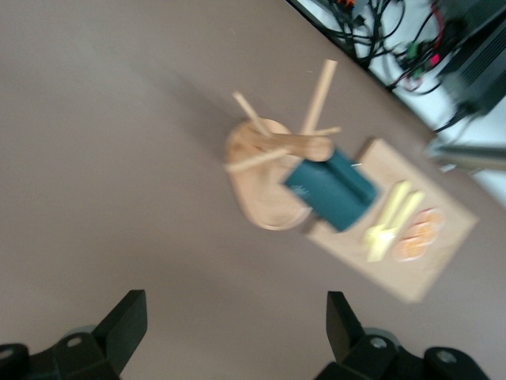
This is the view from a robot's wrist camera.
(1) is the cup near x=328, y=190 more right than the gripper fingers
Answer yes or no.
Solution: yes
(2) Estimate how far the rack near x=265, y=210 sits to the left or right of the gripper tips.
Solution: right 2.8 cm
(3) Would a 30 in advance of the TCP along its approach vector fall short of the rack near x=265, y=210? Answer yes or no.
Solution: no
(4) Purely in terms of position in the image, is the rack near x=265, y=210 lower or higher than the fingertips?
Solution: higher
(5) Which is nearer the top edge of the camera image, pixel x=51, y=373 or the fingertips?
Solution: the fingertips
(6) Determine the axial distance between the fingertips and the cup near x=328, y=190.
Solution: 15.0 cm
